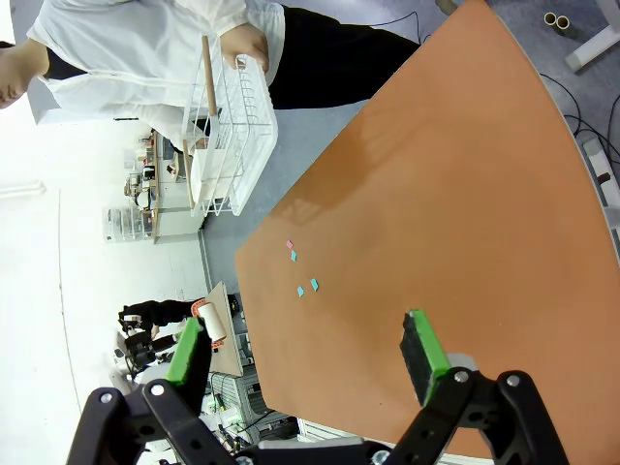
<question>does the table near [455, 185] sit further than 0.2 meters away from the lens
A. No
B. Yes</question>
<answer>B</answer>
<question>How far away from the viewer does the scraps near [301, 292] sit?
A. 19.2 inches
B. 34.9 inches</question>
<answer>B</answer>
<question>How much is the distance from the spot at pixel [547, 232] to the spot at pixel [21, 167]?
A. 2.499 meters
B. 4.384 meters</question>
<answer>B</answer>
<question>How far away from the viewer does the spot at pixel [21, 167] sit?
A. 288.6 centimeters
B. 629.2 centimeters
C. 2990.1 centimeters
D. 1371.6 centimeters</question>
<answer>A</answer>
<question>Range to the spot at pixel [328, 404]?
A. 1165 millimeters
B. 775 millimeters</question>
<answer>B</answer>
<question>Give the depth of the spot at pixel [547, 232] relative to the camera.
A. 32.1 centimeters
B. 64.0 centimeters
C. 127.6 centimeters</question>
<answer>A</answer>
